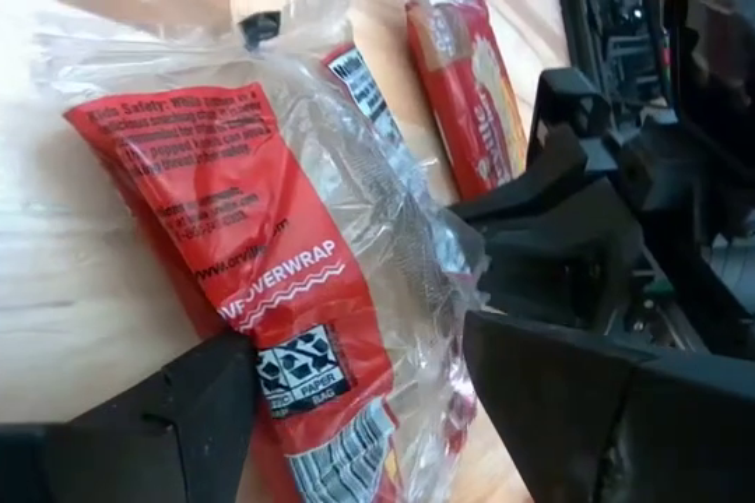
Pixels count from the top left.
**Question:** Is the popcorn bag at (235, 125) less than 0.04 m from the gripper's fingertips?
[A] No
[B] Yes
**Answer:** [A] No

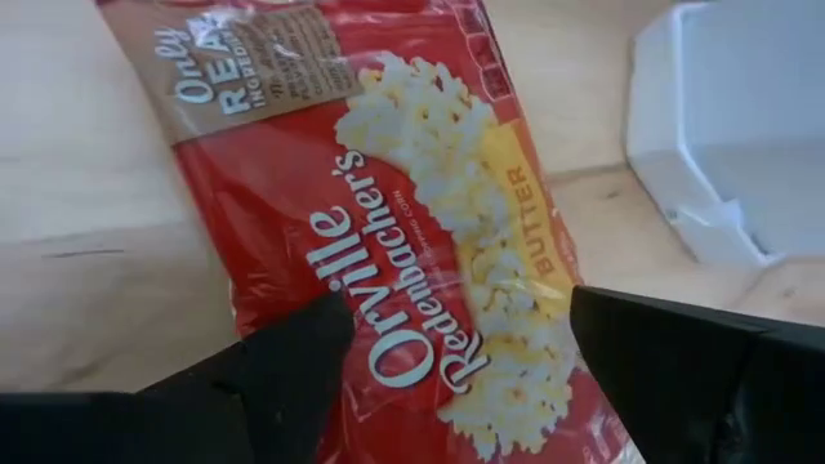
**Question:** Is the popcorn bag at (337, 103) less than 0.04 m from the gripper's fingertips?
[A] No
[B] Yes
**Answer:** [A] No

